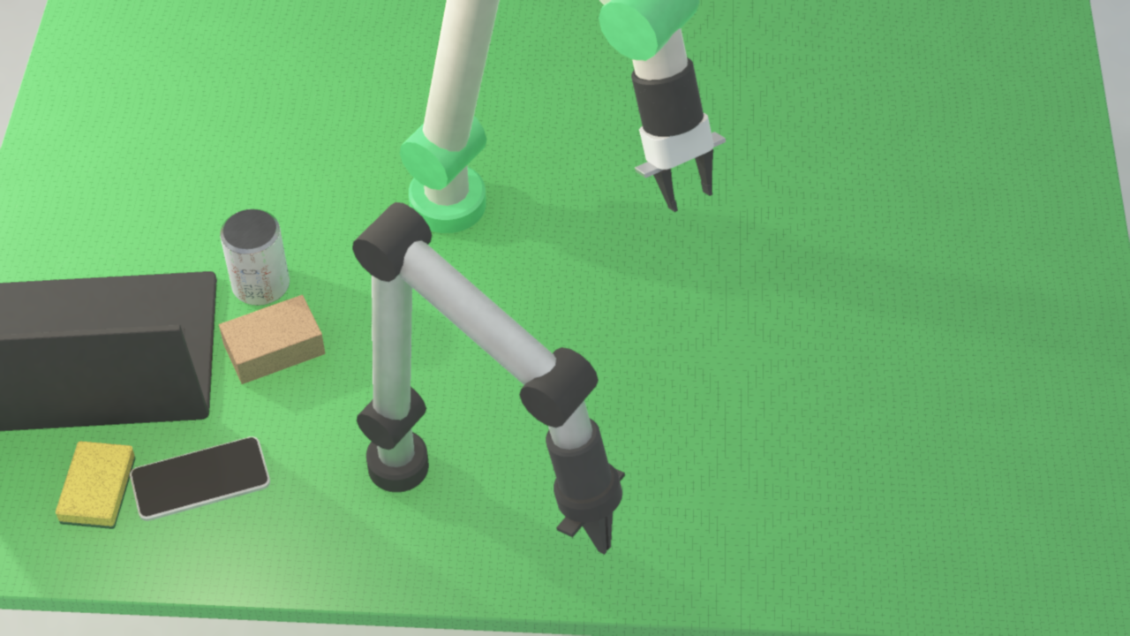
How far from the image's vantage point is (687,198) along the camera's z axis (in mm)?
2581

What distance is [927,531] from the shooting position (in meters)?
2.260

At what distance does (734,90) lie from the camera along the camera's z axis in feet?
8.869

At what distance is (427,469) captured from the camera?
2.306m

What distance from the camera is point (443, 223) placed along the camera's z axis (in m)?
2.525

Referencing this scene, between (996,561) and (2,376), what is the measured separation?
1166mm

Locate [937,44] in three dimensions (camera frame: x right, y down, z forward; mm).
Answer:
(529, -388, 2757)

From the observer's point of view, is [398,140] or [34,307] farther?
[398,140]

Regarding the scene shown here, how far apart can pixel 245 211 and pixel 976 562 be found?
98.5 cm

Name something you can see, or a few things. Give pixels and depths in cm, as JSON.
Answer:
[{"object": "box", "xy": [272, 339], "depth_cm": 238.5}, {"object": "can", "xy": [255, 256], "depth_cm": 239.3}]

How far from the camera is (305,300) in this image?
95.39 inches

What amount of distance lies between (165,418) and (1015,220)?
1124 mm

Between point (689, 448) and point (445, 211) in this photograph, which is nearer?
point (689, 448)

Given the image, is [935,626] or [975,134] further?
[975,134]

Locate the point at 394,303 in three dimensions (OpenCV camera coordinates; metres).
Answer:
(-0.177, -0.015, 2.011)

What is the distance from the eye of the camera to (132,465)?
2.319 m

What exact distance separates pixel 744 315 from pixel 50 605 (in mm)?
912

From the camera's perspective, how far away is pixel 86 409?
232.0 cm
